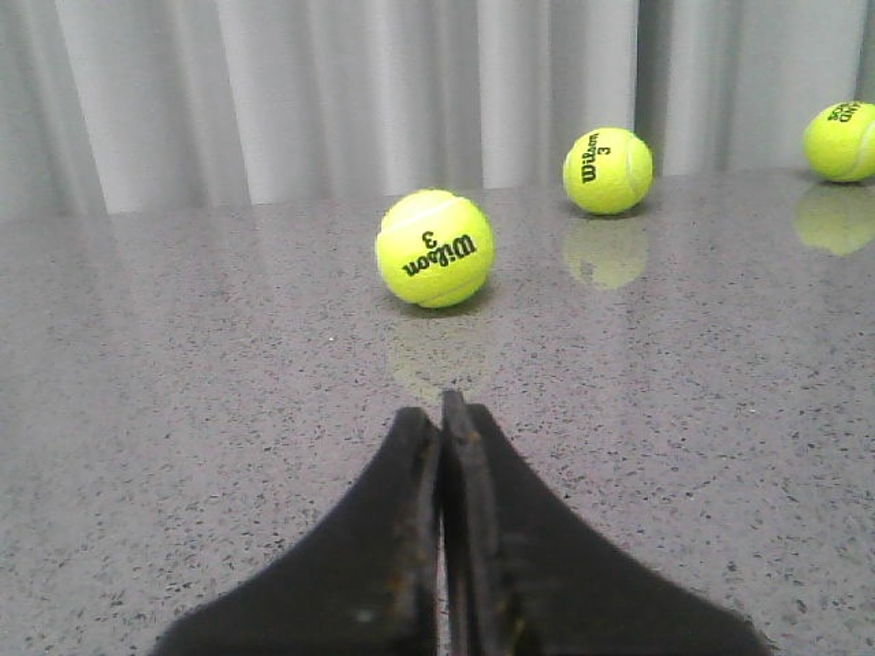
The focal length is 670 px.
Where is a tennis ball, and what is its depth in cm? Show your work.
Position in the image: (432, 246)
Edge pixels: (375, 248), (492, 248)
Span in the image = 492 - 375 = 117 px
Physical span ≈ 6.5 cm
Depth = focal length × physical span / span in the image = 670 × 6.5 / 117 = 37.2 cm
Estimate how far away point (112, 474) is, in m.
0.266
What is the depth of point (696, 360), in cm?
30.9
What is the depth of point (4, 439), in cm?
29.8
